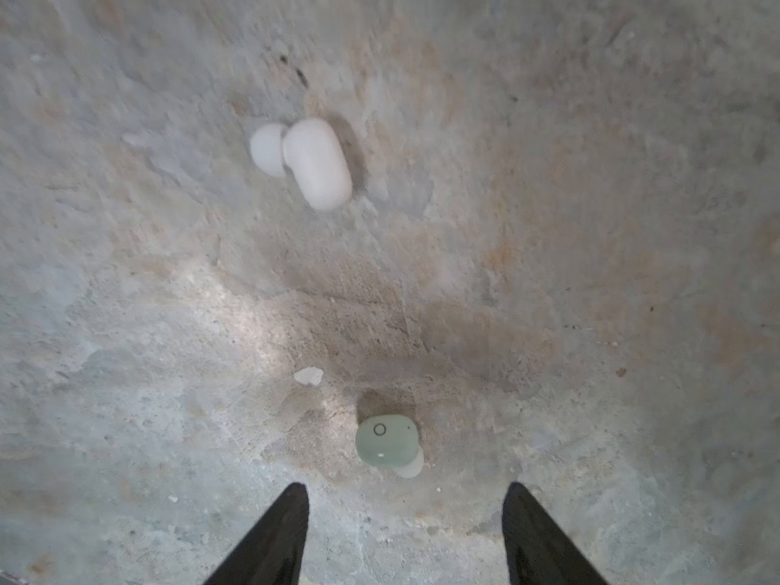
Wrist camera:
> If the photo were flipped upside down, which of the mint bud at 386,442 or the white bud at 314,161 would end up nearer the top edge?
the mint bud
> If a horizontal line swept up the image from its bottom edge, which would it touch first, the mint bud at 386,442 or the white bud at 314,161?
the mint bud
